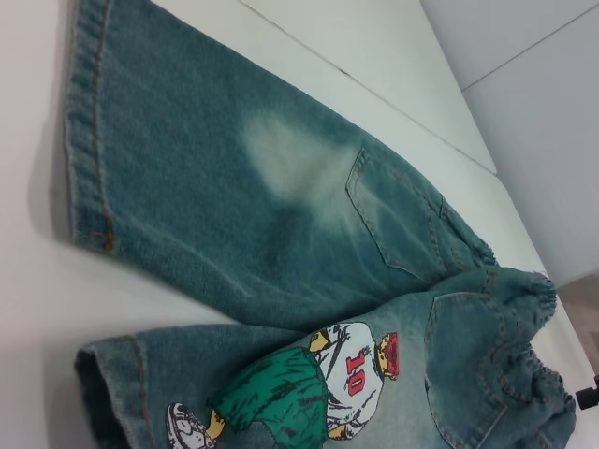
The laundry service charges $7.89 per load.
please estimate depth for the surface at (518, 194)
Reply in plain English.
The depth of the surface at (518, 194) is 94.2 centimeters.
depth from camera for the point at (543, 121)
Reply in plain English.
The point at (543, 121) has a depth from the camera of 93.4 centimeters.
Depth estimate for the surface at (168, 21), please. Reply in plain English.
The depth of the surface at (168, 21) is 34.5 centimeters.
From this vantage point, how far off is the surface at (225, 17)? Reply in plain English.
The surface at (225, 17) sits 42.8 centimeters from the camera.
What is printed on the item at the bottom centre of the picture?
It is a cartoon figure wearing a white shirt with a red number, green shorts and a red cap.
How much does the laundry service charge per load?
The laundry service charges $7.89 per load.
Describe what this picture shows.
A pair of blue denim bottoms with an elastic waist and a cartoon print on one leg lies spread on a white surface.
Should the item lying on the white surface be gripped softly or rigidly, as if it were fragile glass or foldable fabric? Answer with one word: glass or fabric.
Fabric
